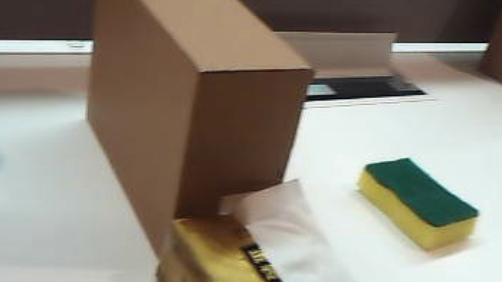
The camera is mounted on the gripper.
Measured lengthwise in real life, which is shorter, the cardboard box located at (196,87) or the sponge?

The sponge

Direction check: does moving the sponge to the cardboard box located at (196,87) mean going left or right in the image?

Left

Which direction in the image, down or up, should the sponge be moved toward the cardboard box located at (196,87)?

Up

